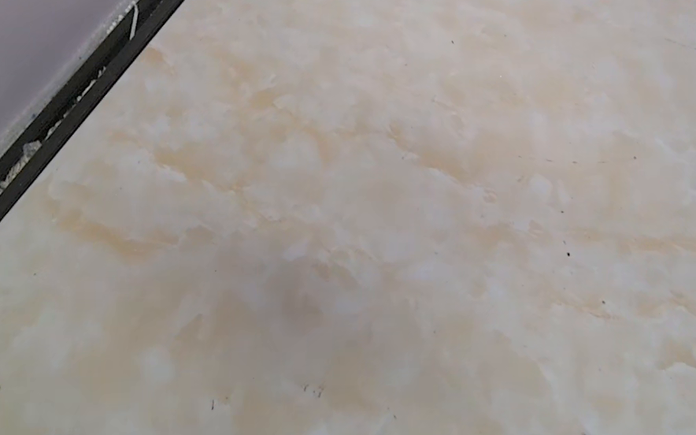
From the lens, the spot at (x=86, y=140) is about 0.28 m away.
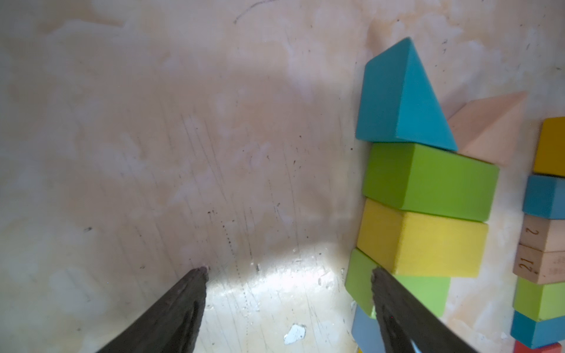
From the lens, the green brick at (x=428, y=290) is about 0.11 m away.
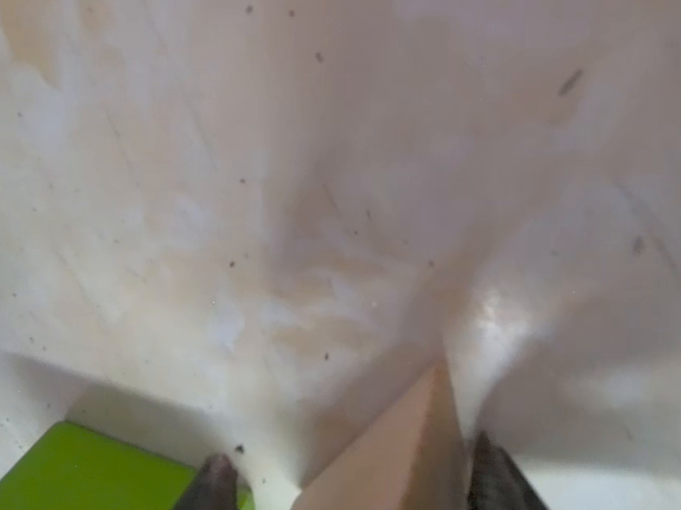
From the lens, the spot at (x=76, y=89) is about 0.10 m away.
